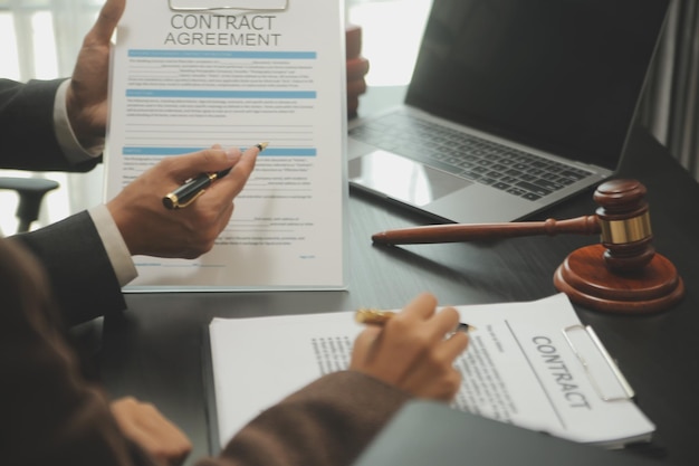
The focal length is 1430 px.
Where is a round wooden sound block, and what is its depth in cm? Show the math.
Location: (619, 285)
Edge pixels: (554, 275), (683, 292)
Size in the image = √((683 - 554)² + (292 - 275)²) = 130 px
Actual size ≈ 10.0 cm
Depth = focal length × actual size / size in the image = 1430 × 10.0 / 130 = 110.0 cm
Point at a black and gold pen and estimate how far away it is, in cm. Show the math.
Location: (388, 314)
Edge pixels: (354, 314), (475, 329)
Size in the image = √((475 - 354)² + (329 - 314)²) = 122 px
Actual size ≈ 8.6 cm
Depth = focal length × actual size / size in the image = 1430 × 8.6 / 122 = 100.8 cm
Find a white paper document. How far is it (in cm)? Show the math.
Location: (494, 368)
Edge pixels: (212, 354), (624, 381)
Size in the image = √((624 - 212)² + (381 - 354)²) = 413 px
Actual size ≈ 28.8 cm
Depth = focal length × actual size / size in the image = 1430 × 28.8 / 413 = 99.7 cm
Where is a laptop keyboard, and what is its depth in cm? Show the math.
Location: (468, 155)
Edge pixels: (350, 131), (589, 176)
Size in the image = √((589 - 350)² + (176 - 131)²) = 243 px
Actual size ≈ 23.0 cm
Depth = focal length × actual size / size in the image = 1430 × 23.0 / 243 = 135.3 cm
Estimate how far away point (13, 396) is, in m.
0.712
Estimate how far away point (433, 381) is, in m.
0.923
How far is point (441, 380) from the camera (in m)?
0.922
